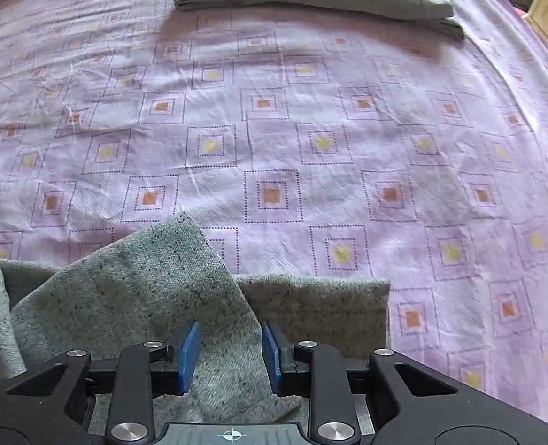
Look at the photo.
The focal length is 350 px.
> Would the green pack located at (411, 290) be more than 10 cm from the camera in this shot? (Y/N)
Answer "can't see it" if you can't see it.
can't see it
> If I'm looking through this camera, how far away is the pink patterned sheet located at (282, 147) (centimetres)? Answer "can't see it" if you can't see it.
Approximately 24.1 cm
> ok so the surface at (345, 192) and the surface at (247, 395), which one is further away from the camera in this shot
The surface at (345, 192)
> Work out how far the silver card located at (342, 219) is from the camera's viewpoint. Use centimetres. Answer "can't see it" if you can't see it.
can't see it
